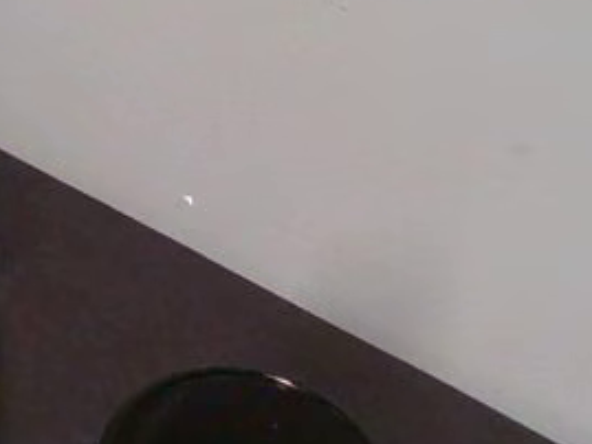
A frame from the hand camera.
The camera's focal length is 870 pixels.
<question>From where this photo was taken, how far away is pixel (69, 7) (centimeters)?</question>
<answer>It's about 33 cm away.</answer>
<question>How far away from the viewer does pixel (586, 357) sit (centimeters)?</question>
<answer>30 cm or so.</answer>
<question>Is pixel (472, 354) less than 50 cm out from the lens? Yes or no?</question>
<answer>yes</answer>
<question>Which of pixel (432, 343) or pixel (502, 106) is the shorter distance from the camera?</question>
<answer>I'd say pixel (502, 106).</answer>
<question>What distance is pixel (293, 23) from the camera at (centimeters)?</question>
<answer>Around 29 cm.</answer>
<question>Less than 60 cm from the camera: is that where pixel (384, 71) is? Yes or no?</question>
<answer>yes</answer>
